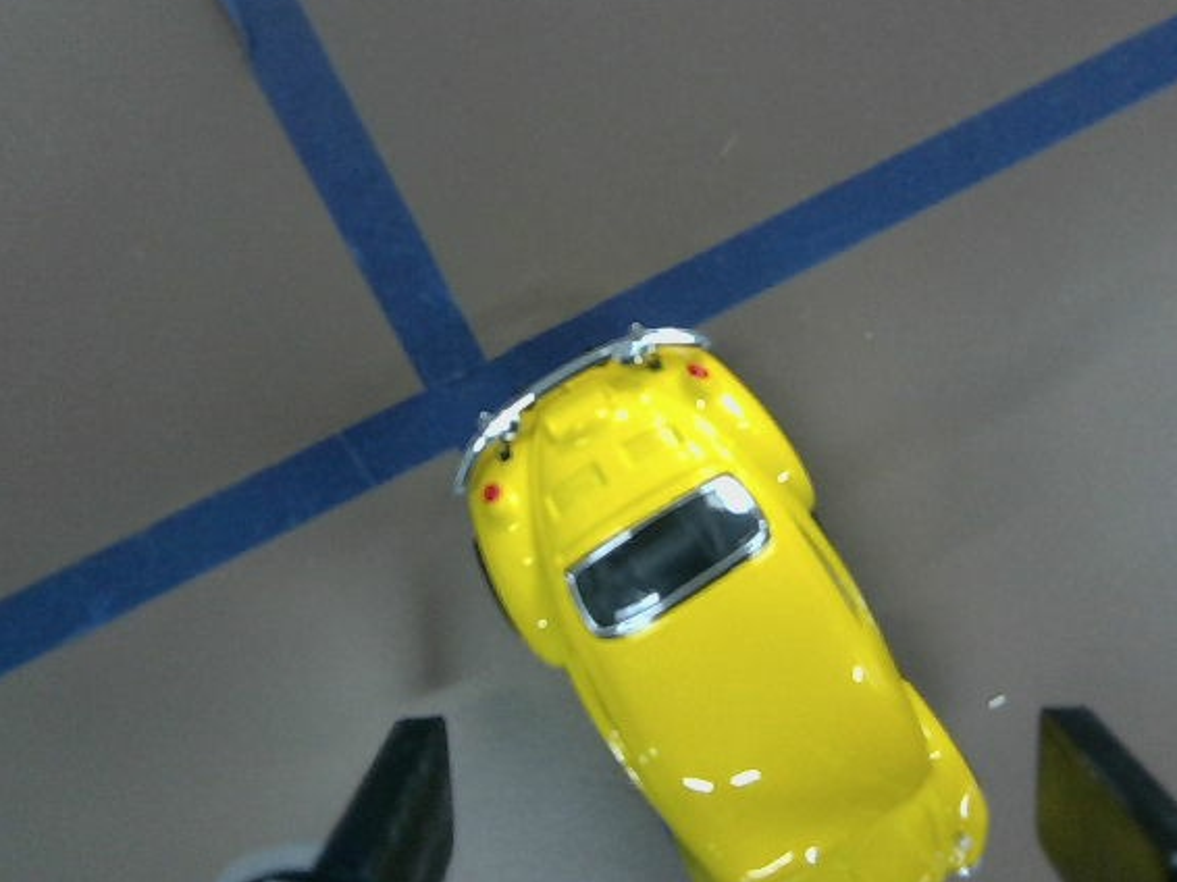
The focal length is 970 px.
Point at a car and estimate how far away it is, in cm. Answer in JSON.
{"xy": [654, 550], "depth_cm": 12.3}
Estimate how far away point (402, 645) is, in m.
0.150
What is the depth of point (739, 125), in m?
0.143
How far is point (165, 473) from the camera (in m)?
0.138
